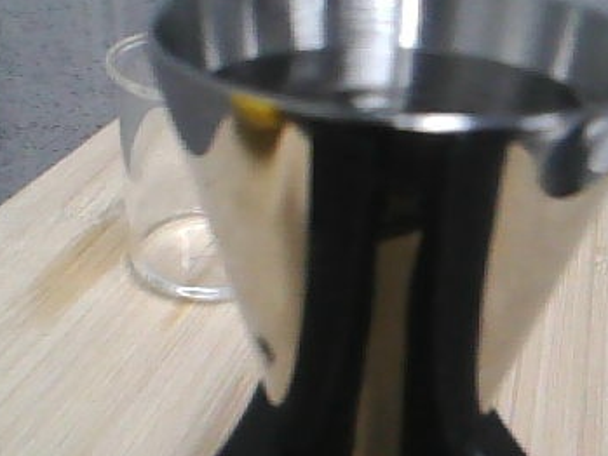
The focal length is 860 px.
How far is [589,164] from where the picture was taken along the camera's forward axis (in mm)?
63

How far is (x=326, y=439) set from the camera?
0.08m

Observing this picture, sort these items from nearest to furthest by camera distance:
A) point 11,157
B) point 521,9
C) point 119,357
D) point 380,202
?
point 380,202 → point 521,9 → point 119,357 → point 11,157

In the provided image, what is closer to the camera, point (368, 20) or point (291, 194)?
point (291, 194)

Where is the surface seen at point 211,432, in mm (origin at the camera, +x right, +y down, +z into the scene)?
(-20, 45, 195)

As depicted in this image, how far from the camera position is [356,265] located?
0.213 feet

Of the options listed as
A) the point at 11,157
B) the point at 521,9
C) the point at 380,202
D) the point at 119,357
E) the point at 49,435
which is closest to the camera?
the point at 380,202

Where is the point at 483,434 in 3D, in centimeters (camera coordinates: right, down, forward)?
(1.7, 2.0, 8.3)

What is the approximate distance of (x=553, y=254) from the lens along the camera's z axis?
6.9 cm

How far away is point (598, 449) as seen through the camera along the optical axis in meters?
0.19

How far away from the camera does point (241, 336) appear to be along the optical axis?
0.22 metres

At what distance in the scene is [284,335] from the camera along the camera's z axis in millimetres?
74

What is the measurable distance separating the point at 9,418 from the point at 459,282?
15.7 cm

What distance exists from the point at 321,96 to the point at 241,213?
0.109 feet

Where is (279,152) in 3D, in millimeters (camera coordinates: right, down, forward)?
(-2, -5, 61)

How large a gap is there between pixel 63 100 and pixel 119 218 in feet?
0.43

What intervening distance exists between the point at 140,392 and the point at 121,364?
1.1 cm

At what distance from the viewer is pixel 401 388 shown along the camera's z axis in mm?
73

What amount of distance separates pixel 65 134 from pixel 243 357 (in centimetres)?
17.2

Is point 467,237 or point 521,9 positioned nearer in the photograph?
point 467,237

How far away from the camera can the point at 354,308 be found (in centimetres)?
6.8

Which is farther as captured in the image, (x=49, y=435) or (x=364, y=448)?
(x=49, y=435)

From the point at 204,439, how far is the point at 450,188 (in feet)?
0.48
